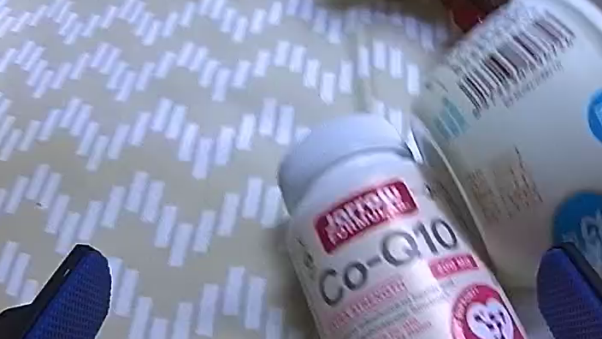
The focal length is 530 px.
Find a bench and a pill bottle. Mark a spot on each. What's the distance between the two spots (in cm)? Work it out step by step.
Bench: pixel (117, 76), depth ≈ 21.6 cm
Pill bottle: pixel (402, 289), depth ≈ 10.9 cm
Difference across the image ≈ 11.7 cm
Depth difference = 21.6 − 10.9 = 10.7 cm
Straight-line distance = √(difference across the image² + depth difference²) = √(11.7² + 10.7²) = 15.9 cm
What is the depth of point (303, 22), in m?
0.236
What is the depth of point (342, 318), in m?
0.113
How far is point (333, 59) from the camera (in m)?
0.220
